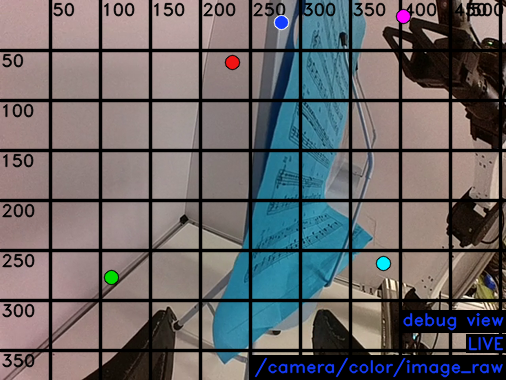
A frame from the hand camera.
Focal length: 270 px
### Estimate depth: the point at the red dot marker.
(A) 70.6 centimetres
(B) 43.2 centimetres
A

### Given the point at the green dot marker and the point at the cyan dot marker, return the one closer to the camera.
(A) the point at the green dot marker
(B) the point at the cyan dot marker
A

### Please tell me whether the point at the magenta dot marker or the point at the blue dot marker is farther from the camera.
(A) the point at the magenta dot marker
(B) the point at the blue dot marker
A

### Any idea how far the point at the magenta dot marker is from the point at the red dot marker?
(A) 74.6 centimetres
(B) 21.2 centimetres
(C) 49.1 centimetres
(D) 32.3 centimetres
C

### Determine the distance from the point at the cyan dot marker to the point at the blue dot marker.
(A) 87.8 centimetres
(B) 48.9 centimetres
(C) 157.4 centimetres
A

